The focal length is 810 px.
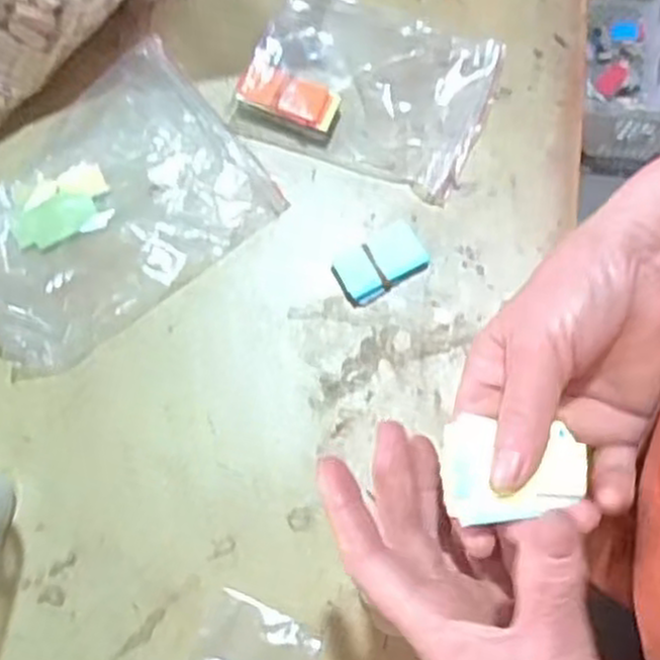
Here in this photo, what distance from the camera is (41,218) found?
0.569 metres

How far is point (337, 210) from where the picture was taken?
0.590 metres

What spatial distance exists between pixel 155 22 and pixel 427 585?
19.15 inches

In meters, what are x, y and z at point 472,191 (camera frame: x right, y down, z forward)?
(0.103, -0.099, 0.590)

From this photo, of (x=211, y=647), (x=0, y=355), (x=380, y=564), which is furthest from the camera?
(x=0, y=355)

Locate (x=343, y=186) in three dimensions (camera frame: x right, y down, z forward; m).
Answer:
(0.010, -0.103, 0.594)

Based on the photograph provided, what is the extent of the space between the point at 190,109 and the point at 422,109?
0.166m

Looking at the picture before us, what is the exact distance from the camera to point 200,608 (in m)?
0.523

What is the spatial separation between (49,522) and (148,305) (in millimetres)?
161

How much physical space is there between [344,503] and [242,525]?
0.227 m

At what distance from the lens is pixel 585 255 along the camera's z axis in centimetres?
31.4

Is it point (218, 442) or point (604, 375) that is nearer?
point (604, 375)

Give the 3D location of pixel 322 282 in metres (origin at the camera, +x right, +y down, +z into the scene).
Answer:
(-0.005, -0.033, 0.577)

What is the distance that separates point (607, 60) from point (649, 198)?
49.54 inches

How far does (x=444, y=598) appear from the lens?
30.8 centimetres

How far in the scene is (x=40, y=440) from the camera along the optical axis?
553 millimetres

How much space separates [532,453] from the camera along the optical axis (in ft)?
1.001

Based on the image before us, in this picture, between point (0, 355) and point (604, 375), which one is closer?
point (604, 375)

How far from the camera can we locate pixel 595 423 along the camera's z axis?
0.334 metres

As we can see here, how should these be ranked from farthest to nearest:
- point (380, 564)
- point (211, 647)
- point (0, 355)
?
point (0, 355), point (211, 647), point (380, 564)

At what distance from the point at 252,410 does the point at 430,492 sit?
224 millimetres

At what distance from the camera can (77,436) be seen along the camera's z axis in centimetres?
55.4
